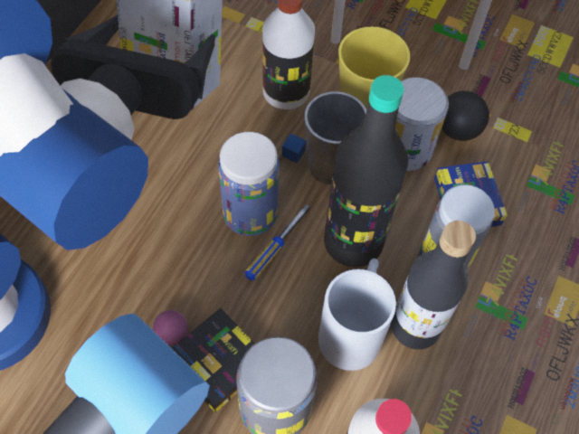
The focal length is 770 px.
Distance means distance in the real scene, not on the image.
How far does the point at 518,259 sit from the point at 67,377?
1.576 metres

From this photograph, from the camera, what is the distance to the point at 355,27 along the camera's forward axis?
2289mm

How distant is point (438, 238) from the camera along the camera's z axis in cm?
85.2

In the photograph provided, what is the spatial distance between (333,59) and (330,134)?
1278mm

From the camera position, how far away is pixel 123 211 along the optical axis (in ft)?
2.243

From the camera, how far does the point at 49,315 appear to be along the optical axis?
897mm

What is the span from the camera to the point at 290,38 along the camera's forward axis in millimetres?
949

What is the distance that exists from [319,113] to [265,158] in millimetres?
136

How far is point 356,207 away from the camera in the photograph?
2.704 feet

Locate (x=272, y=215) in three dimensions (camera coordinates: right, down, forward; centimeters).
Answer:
(-2.1, -0.2, 94.3)

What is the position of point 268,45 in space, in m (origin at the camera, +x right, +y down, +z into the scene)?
(-0.027, -0.216, 0.969)

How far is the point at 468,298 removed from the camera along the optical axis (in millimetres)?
932

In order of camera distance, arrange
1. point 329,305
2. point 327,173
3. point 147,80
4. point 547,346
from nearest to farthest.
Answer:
point 147,80
point 329,305
point 327,173
point 547,346

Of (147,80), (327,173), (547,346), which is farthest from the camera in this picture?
(547,346)

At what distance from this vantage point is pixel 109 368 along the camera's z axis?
511mm

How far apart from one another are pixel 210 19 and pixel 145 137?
0.251 m

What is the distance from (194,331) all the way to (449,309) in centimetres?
28.5

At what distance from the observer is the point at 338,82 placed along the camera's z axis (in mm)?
1089

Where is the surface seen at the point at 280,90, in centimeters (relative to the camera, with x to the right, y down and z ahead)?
(-1.2, -16.9, 102.9)

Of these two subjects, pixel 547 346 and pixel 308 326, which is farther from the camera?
pixel 547 346

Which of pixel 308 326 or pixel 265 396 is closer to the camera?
pixel 265 396

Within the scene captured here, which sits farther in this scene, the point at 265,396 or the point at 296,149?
the point at 296,149

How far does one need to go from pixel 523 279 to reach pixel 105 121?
1.467 meters
